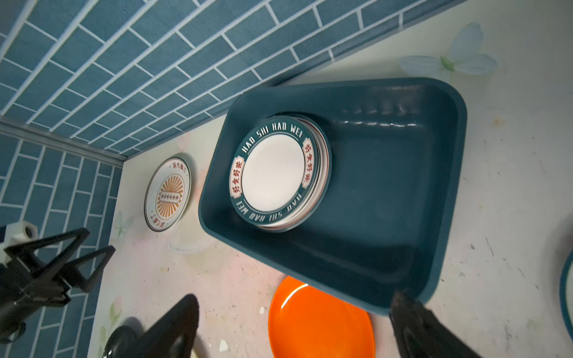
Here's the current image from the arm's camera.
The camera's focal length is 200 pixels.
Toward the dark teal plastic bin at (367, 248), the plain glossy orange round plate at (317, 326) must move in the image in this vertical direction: up.
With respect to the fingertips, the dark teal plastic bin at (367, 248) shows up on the right side of the frame.
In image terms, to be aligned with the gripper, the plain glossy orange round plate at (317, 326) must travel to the left.
